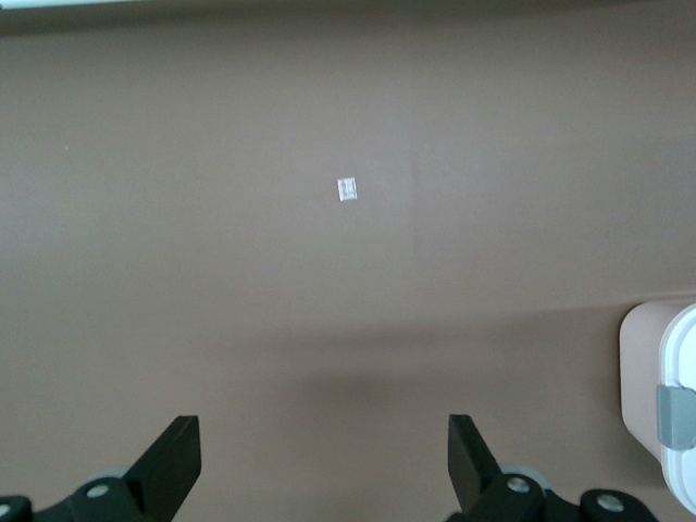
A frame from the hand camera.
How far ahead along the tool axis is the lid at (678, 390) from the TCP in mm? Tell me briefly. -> 257 millimeters more.
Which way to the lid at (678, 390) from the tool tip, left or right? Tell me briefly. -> From what I can see, right.
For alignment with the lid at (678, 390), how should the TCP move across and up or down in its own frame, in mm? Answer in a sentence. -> You'd move 344 millimeters to the right and 89 millimeters down.
